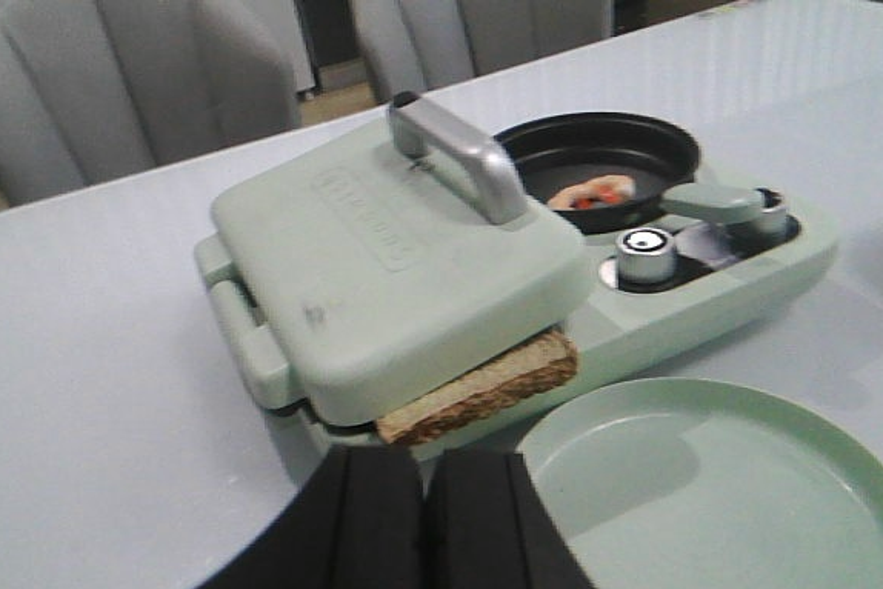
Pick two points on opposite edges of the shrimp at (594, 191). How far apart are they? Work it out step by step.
Physical size ≈ 6.0 cm
Opposite edges: (550, 198), (634, 186)
Size in the image = √((634 - 550)² + (198 - 186)²) = 85 px
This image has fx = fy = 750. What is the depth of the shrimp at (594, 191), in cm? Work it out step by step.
Depth = focal length · physical size / size in the image = 750 · 6.0 / 85 = 52.9 cm
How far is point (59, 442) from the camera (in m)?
0.495
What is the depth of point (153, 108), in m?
1.261
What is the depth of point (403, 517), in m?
0.097
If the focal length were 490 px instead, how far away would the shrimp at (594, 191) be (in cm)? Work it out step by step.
Depth = focal length · physical size / size in the image = 490 · 6.0 / 85 = 34.6 cm
